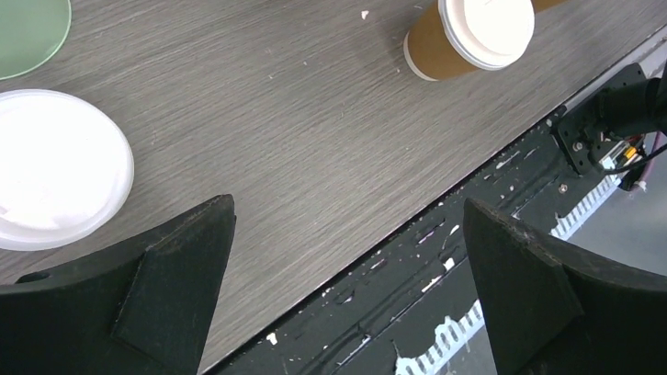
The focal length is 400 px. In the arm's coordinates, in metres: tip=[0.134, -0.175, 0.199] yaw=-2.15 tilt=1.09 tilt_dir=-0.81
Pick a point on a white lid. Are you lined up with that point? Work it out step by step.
White lid: at (47, 149)
Spot straight below the gripper: (257, 215)
Gap right in the picture ≈ -0.131 m
Gap up in the picture ≈ 0.035 m
Picture right, in the arm's axes = (cos(yaw), sin(yaw)) = (cos(-2.15), sin(-2.15)) = (-0.547, -0.837)
Picture up, in the arm's axes = (-sin(yaw), cos(yaw)) = (0.837, -0.547)
Move = gap right · picture right + gap up · picture up = -0.131 · (-0.547, -0.837) + 0.035 · (0.837, -0.547) = (0.101, 0.091) m
Goal = tip + move = (0.134, -0.175) + (0.101, 0.091) = (0.235, -0.084) m
Length of the move = √(0.101² + 0.091²) = 0.136 m
Lined up (within 0.02 m)? 0.136 ≥ 0.02, so no
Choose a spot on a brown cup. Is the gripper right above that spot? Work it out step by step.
Brown cup: at (436, 60)
Spot straight below the gripper: (257, 215)
Gap right in the picture ≈ 0.145 m
Gap up in the picture ≈ 0.139 m
Picture right, in the arm's axes = (cos(yaw), sin(yaw)) = (cos(-2.15), sin(-2.15)) = (-0.547, -0.837)
Picture up, in the arm's axes = (-sin(yaw), cos(yaw)) = (0.837, -0.547)
Move = gap right · picture right + gap up · picture up = 0.145 · (-0.547, -0.837) + 0.139 · (0.837, -0.547) = (0.037, -0.197) m
Goal = tip + move = (0.134, -0.175) + (0.037, -0.197) = (0.171, -0.372) m
Length of the move = √(0.037² + (-0.197)²) = 0.200 m
Lined up (within 0.02 m)? 0.200 ≥ 0.02, so no
